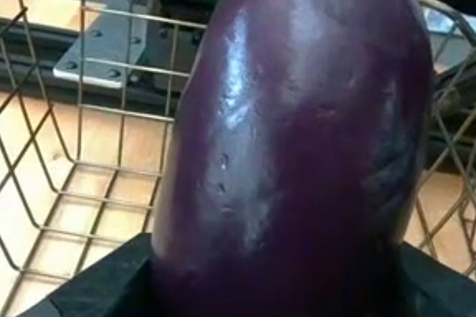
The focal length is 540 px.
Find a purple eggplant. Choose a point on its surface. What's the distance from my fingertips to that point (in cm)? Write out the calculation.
Where the fingertips would meet: pixel (262, 259), depth ≈ 11.0 cm
Purple eggplant: pixel (298, 152), depth ≈ 6.9 cm
Ahead = object depth - fingertip depth = 6.9 - 11.0 = -4.1 cm
Right of the fingertips ≈ 0.1 cm
Down from the fingertips ≈ -2.1 cm
Total distance = √(ahead² + right² + down²) = √((-4.1)² + 0.1² + (-2.1)²) = 4.6 cm
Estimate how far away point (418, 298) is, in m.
0.079
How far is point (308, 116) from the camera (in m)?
0.068
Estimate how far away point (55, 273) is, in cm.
25.0
